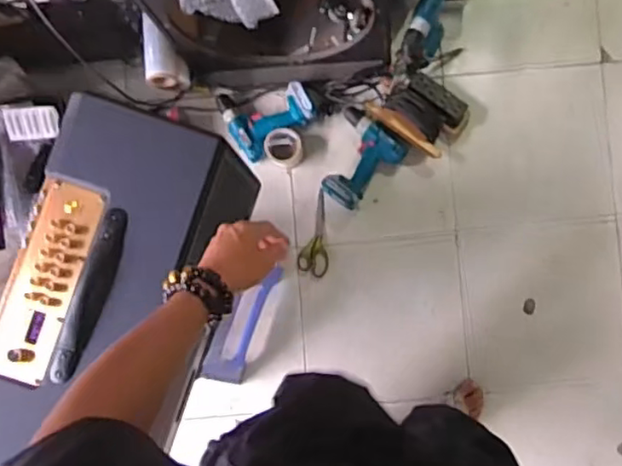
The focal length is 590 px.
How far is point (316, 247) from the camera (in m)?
1.459
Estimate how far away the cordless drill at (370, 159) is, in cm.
140.9
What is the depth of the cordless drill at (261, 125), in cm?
143.7
